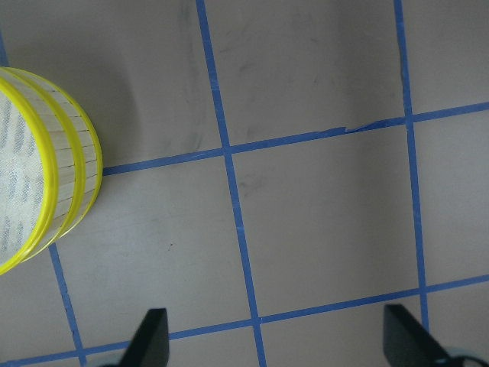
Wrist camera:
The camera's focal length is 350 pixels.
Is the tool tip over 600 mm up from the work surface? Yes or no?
no
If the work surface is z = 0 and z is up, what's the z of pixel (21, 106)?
about 120 mm
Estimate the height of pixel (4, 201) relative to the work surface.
about 90 mm
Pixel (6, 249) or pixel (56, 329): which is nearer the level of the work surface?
pixel (56, 329)
